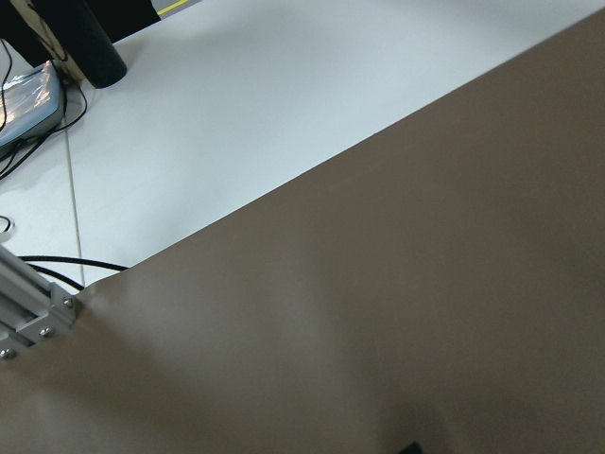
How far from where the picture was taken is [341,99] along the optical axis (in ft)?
1.838

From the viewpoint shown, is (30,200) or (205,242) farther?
(30,200)

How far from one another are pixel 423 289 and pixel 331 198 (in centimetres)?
11.1

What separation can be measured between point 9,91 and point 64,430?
70.4 cm

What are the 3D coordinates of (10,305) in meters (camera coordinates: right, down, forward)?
(-0.207, 0.056, 0.308)

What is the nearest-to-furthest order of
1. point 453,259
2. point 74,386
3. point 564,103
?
point 453,259
point 74,386
point 564,103

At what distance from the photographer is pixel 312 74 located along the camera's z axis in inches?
24.19

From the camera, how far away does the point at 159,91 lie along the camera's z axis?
2.332ft

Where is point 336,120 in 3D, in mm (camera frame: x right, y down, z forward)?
(40, -130, 539)

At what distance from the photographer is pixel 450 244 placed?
299mm

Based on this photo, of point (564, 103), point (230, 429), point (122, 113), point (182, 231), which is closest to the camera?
point (230, 429)

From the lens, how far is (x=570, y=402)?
8.70 inches

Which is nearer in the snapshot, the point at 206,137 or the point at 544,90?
the point at 544,90

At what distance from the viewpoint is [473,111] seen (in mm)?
372

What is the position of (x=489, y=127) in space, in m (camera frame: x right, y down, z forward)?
(0.151, -0.080, 0.356)

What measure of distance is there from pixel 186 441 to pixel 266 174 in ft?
1.042

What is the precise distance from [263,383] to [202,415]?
43mm

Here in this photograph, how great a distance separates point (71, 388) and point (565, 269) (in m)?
0.341

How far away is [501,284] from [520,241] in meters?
0.035

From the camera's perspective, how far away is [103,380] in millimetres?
309

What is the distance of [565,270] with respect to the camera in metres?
0.265

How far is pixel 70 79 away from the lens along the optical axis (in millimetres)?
801

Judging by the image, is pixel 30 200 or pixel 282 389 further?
pixel 30 200
